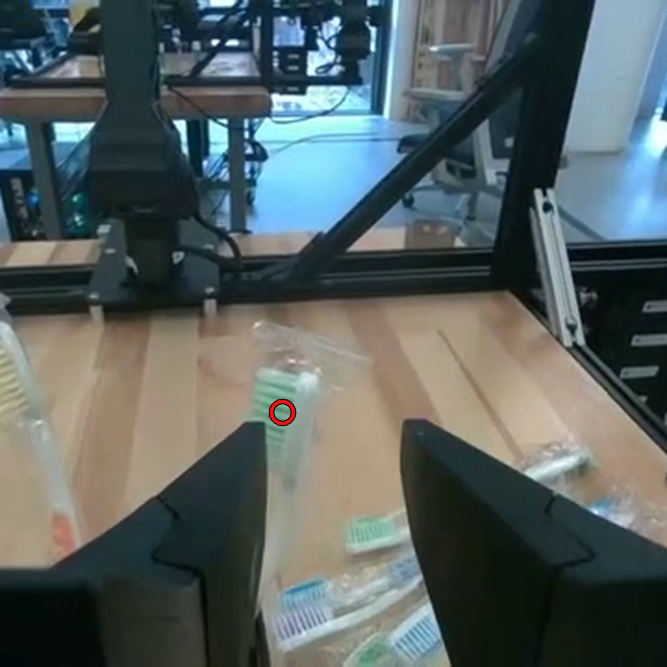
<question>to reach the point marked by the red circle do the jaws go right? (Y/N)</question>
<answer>N</answer>
